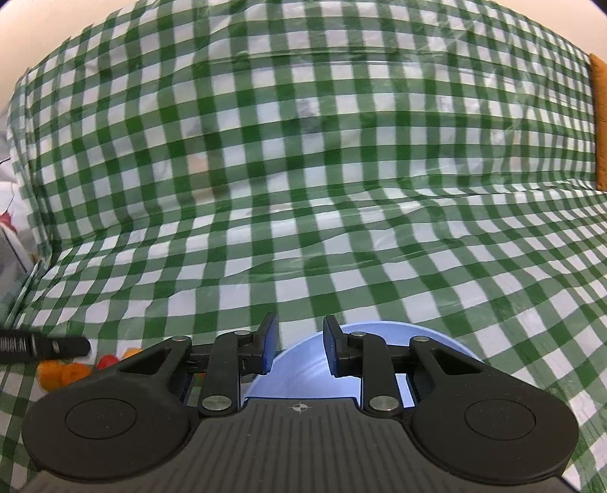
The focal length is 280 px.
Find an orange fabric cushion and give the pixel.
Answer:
[599, 121]

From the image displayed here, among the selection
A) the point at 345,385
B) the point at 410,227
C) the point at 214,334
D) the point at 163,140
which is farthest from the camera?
the point at 163,140

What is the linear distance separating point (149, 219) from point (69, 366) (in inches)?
11.20

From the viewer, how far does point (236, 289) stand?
0.300 metres

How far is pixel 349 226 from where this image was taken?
36.5 centimetres

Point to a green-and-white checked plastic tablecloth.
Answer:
(303, 170)

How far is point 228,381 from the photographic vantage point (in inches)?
2.62

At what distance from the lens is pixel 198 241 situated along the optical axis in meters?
0.374

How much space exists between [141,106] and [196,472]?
46.5 centimetres

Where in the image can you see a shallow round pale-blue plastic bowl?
(383,335)

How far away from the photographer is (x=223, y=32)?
321mm

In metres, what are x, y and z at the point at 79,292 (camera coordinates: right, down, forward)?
(-0.315, 0.056, 0.310)

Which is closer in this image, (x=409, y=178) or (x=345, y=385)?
(x=345, y=385)

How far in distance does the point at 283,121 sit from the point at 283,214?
14.4 cm

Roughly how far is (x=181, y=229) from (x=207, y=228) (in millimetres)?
52

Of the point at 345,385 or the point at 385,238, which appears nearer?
the point at 345,385

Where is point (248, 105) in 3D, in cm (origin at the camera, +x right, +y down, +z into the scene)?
(-7.9, -22.2, 38.1)

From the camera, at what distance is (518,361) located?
0.630 feet

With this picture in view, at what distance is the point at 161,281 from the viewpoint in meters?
0.319

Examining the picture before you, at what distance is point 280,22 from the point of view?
329 millimetres
